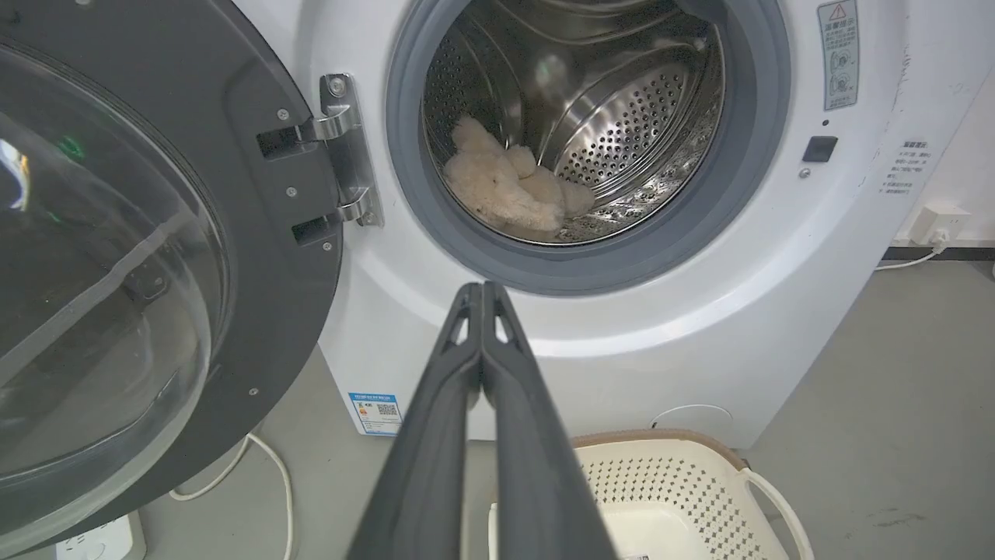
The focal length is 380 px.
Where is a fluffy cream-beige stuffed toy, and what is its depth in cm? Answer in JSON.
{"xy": [509, 189], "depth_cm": 49.0}
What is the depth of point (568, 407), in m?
0.52
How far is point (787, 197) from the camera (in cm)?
34.2
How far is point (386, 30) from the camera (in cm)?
29.2
